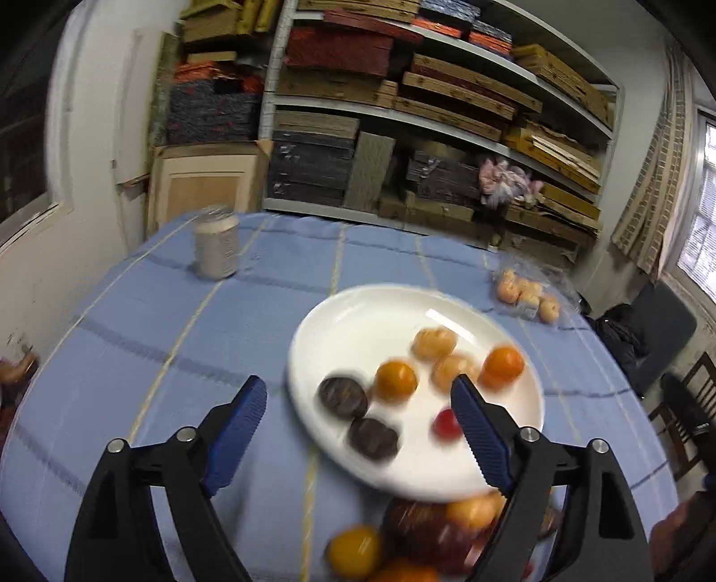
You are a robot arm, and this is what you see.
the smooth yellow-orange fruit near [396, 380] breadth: 0.036 m.
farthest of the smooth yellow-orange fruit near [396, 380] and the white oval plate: The white oval plate.
